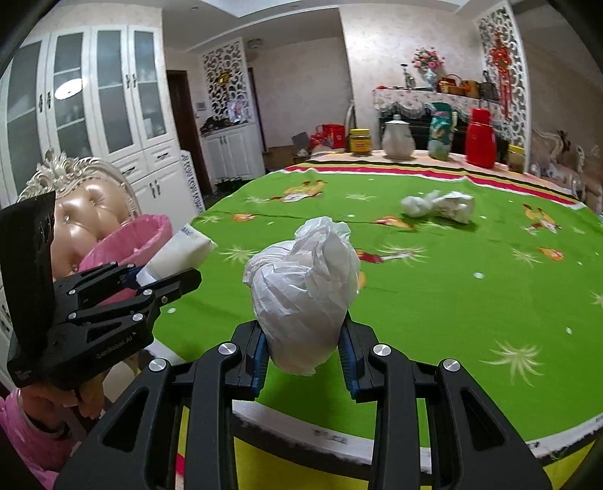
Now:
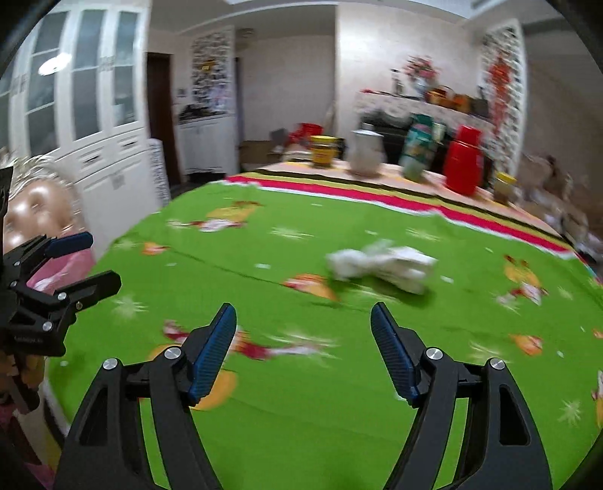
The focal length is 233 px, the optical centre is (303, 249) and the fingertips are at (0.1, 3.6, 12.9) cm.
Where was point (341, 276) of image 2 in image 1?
[412, 213]
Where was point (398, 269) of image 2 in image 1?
[451, 205]
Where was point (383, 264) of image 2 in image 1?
[440, 203]
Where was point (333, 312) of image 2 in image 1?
[414, 234]
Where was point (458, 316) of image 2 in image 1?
[497, 235]
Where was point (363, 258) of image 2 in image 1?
[424, 201]
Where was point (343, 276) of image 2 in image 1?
[413, 213]
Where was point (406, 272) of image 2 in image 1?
[457, 206]
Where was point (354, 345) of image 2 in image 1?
[435, 250]
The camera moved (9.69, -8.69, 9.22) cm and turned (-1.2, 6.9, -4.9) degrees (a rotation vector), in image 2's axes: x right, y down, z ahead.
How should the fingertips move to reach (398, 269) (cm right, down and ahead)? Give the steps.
Same point in image 1: (451, 205)
Lens distortion: too large to triangulate
Depth ~ 26.7 cm
Right of the camera ~ 11.7 cm
Down from the camera ~ 2.5 cm
From the fingertips = (right, down, depth) - fingertips = (11.7, 2.5, 26.7) - (0.1, 3.6, 12.9) = (11.6, -1.1, 13.8) cm
Between the fingers? no
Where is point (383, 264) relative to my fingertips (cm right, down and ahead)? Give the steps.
Same point in image 1: (440, 203)
Lens distortion: too large to triangulate
Depth ~ 27.5 cm
Right of the camera ~ 9.9 cm
Down from the camera ~ 1.9 cm
From the fingertips = (right, down, depth) - fingertips = (9.9, 1.9, 27.5) - (0.1, 3.6, 12.9) = (9.8, -1.7, 14.6) cm
Between the fingers? no
